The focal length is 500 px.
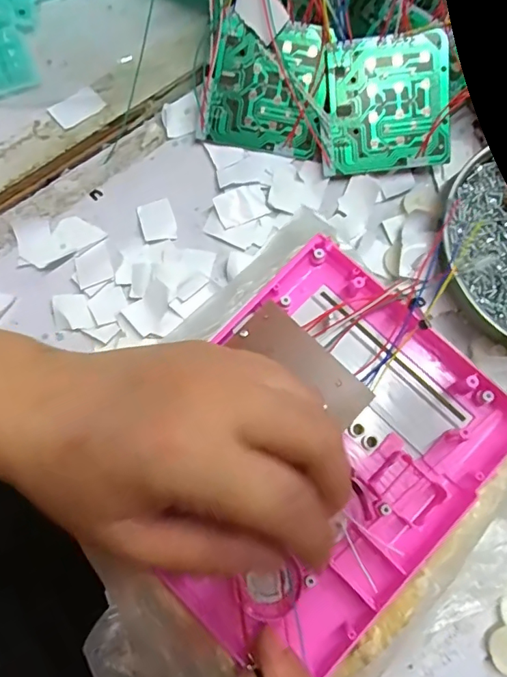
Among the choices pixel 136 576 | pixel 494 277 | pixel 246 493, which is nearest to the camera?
pixel 246 493

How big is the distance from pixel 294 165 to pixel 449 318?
131 mm

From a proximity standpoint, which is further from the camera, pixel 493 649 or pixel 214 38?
pixel 214 38

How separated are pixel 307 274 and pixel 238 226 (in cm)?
7.0

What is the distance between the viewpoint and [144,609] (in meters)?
0.217

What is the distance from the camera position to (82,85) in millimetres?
315

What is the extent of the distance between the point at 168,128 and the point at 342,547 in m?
0.262

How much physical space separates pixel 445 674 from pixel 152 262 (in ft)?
0.849

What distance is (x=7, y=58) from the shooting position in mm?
311

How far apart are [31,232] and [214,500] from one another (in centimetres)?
22.0

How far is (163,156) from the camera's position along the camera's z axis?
0.318 meters

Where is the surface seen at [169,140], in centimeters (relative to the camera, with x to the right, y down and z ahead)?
(-5.3, -12.5, 31.8)

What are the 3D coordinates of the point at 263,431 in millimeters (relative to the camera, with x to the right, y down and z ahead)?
(3, 31, 166)

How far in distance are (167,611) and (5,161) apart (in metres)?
0.263

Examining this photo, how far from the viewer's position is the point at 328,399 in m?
0.230

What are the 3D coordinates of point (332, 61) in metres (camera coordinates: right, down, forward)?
(0.046, -0.160, 0.292)

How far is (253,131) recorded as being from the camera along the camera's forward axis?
31.1cm

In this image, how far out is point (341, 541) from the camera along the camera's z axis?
226 mm

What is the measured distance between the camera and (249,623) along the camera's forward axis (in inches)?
8.62

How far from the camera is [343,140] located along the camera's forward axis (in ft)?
0.985

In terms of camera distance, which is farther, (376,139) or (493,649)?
(376,139)

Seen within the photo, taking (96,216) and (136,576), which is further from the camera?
(96,216)

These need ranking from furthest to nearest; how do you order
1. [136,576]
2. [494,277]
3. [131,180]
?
1. [131,180]
2. [494,277]
3. [136,576]
